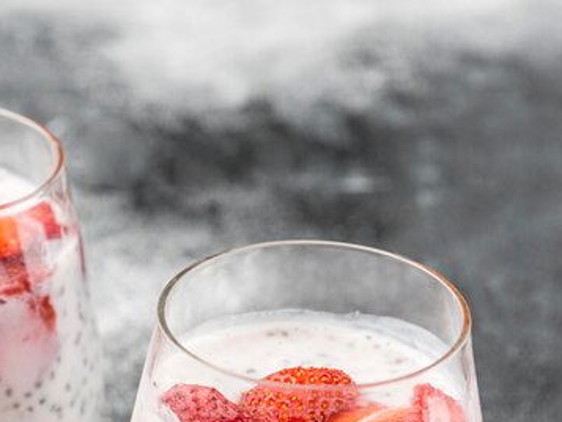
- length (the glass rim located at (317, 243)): 7 centimeters
